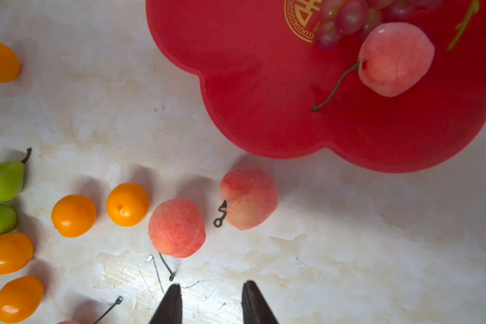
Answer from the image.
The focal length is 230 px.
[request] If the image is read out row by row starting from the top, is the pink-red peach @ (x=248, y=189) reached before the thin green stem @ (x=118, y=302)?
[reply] Yes
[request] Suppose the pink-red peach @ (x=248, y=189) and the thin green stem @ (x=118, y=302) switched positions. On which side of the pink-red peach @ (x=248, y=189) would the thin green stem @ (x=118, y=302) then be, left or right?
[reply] Right
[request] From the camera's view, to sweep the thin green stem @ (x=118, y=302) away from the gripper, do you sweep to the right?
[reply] No
